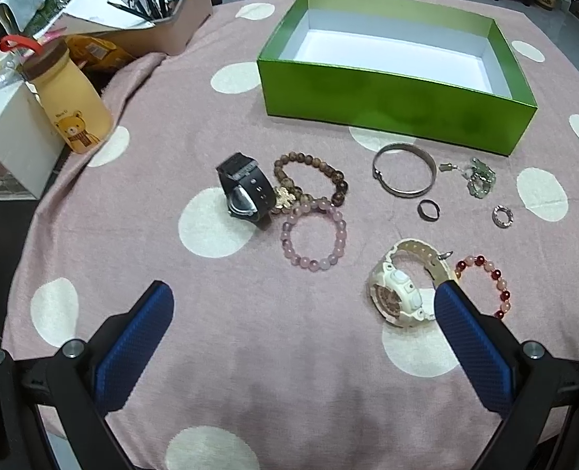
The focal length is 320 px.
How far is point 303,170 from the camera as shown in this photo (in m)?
0.29

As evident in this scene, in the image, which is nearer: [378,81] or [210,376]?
[210,376]

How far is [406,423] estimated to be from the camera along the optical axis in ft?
0.61

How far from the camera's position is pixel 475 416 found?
179mm

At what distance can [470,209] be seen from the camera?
25.4 cm

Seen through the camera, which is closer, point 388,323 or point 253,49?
point 388,323

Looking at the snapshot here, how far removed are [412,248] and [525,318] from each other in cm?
12.2

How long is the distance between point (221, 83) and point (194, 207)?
18.2 centimetres

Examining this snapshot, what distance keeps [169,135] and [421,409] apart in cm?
35.5

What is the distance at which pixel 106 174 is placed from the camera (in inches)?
12.09

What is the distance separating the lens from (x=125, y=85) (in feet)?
1.17

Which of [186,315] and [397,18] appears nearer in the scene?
[186,315]

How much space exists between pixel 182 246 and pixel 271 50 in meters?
0.21

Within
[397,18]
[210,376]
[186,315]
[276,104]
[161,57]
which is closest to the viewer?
[210,376]

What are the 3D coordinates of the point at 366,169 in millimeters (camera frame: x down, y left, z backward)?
(-60, -72, -283)

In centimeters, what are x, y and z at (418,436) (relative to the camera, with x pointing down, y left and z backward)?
(14.8, -8.8, -18.0)

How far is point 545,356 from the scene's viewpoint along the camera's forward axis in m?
0.06

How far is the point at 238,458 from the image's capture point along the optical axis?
184mm

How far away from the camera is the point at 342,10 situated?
14.02 inches

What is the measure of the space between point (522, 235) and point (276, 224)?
228 millimetres

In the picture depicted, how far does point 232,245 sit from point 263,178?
7.0 cm

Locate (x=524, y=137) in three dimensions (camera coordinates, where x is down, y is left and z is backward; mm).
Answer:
(-105, -277, -285)

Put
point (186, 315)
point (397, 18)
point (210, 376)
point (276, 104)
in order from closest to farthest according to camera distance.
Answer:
point (210, 376) < point (186, 315) < point (276, 104) < point (397, 18)
